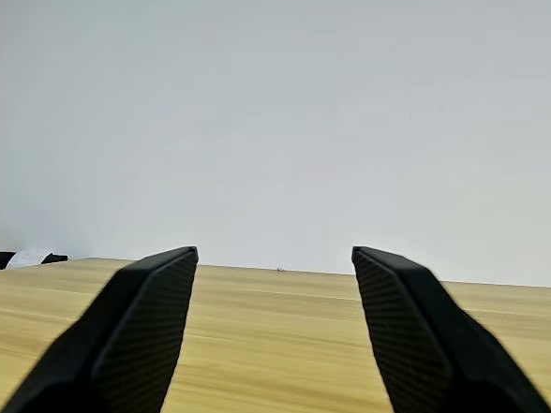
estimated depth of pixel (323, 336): 0.379 m
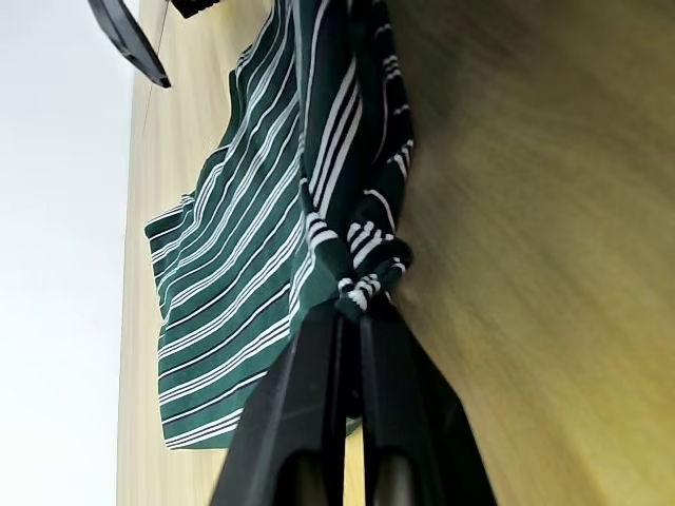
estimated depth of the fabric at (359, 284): 0.085 m
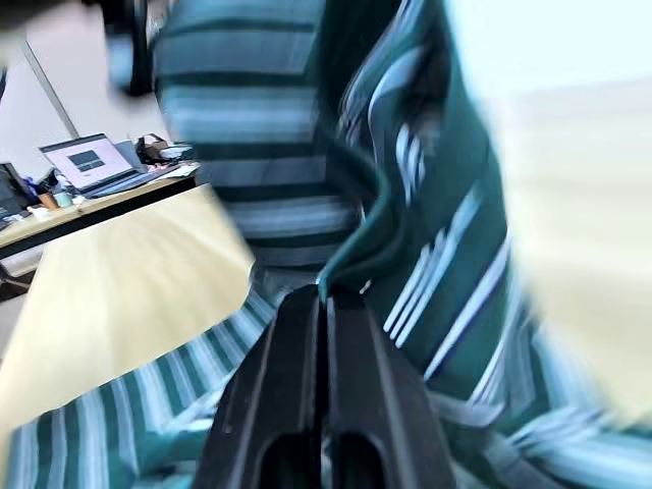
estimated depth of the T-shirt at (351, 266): 0.100 m
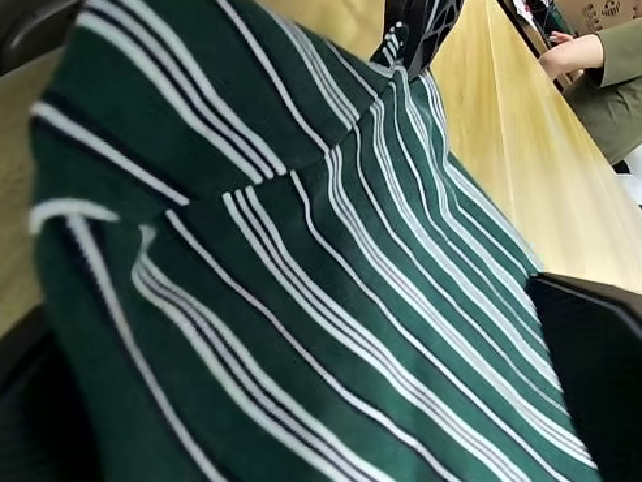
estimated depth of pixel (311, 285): 0.134 m
